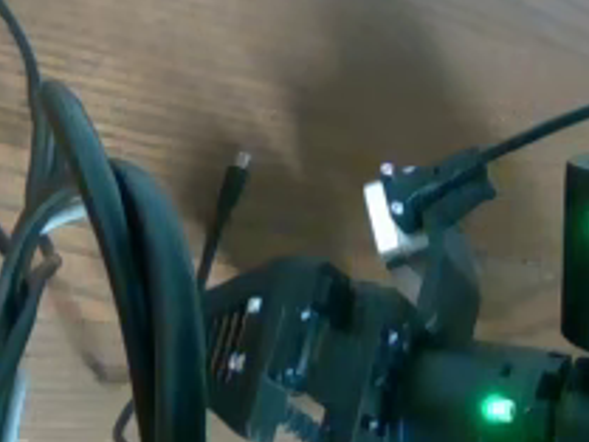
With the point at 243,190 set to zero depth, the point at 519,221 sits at 12.2 centimeters.
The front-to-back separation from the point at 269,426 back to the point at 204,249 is 12.8 centimeters.
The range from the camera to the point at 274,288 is 33.0 centimeters.
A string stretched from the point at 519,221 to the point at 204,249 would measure 22.8 centimeters.
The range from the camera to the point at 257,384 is 31.6 centimeters.
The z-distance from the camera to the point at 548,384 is 31.6 centimeters.
